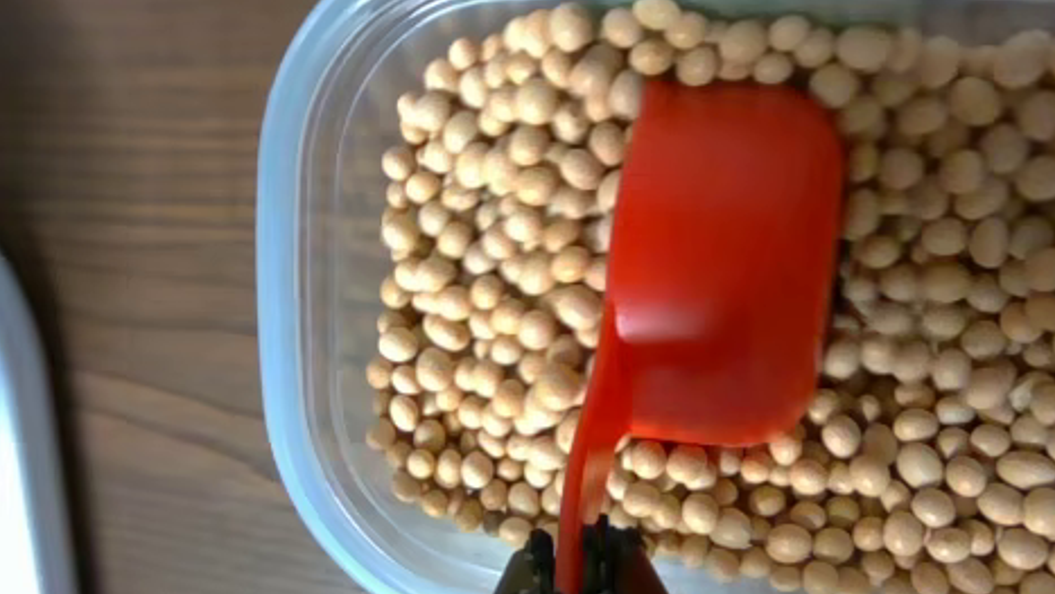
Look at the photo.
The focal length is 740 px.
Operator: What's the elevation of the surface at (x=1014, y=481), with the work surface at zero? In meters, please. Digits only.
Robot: 0.054
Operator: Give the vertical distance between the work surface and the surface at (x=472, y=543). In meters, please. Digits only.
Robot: 0.060
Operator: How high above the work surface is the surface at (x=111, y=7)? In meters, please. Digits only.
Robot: 0.000
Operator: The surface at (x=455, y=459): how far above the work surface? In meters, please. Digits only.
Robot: 0.057
